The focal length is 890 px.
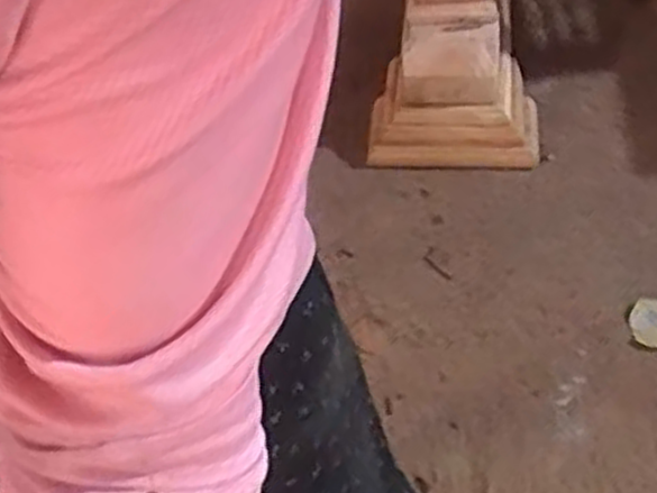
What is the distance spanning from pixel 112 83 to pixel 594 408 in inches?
46.44

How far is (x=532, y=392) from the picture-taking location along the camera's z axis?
1281 mm

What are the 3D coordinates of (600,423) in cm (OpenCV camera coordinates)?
(38.3, 25.0, 124.1)

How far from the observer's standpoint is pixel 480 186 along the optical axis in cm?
150.3

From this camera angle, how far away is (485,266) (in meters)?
1.42

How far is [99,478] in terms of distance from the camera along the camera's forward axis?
29.5 cm

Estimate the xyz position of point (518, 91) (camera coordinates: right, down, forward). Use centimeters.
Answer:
(32.2, -26.3, 147.6)

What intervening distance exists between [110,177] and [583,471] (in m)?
1.13

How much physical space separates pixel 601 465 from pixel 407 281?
0.41 meters

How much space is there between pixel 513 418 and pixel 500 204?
15.02 inches

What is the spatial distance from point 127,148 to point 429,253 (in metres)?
1.26

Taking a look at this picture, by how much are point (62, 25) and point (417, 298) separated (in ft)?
4.10

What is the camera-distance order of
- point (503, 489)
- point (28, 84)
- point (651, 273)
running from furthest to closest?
point (651, 273)
point (503, 489)
point (28, 84)

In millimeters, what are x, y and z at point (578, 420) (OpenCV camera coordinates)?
(355, 246, 1251)

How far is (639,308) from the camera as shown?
1331 mm

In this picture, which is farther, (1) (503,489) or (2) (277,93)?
(1) (503,489)

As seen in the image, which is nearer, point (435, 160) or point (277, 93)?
point (277, 93)

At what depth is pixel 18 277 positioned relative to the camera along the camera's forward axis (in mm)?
242

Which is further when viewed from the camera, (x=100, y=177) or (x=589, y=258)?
(x=589, y=258)

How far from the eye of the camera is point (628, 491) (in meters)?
1.18

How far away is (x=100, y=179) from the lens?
0.21m

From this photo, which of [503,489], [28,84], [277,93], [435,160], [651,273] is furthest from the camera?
[435,160]

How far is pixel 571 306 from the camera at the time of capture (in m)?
1.36
